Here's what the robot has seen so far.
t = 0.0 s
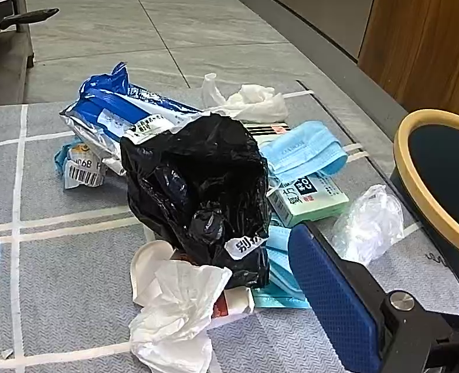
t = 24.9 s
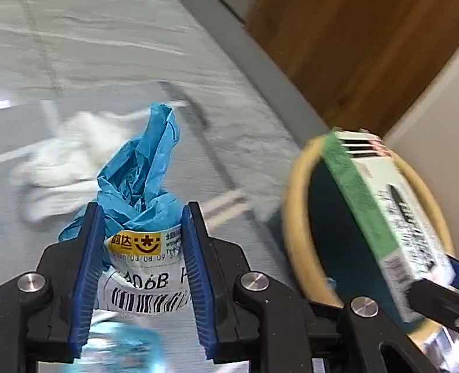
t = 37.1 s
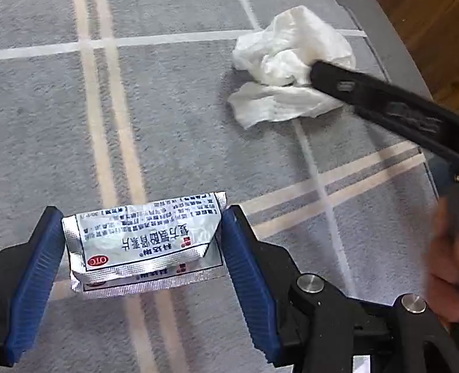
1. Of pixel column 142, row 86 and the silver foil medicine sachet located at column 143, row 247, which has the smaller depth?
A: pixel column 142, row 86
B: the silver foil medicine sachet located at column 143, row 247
B
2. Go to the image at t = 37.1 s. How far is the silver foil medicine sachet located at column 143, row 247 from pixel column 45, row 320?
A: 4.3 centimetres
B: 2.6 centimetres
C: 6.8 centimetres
C
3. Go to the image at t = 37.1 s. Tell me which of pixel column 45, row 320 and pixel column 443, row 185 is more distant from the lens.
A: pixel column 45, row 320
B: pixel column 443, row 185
B
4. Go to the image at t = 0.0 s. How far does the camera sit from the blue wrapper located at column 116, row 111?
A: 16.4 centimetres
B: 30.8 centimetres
B
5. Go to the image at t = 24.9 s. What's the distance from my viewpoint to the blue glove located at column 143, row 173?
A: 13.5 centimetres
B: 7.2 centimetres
A
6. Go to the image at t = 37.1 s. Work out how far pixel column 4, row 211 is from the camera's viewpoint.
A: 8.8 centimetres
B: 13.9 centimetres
B
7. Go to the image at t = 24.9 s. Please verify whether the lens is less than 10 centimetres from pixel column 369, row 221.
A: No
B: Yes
A
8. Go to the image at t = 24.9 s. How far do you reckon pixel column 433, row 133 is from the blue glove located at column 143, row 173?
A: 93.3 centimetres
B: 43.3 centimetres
B
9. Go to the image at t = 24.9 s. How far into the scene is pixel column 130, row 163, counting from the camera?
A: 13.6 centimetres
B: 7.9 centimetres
A
